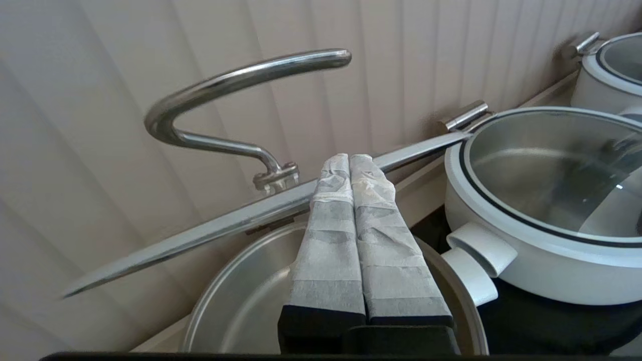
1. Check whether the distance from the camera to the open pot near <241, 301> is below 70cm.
Yes
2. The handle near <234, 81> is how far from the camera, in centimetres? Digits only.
14.9
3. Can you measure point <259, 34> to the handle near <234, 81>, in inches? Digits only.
10.5
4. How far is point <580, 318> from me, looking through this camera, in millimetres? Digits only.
412
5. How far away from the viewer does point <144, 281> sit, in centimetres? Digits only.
45.7
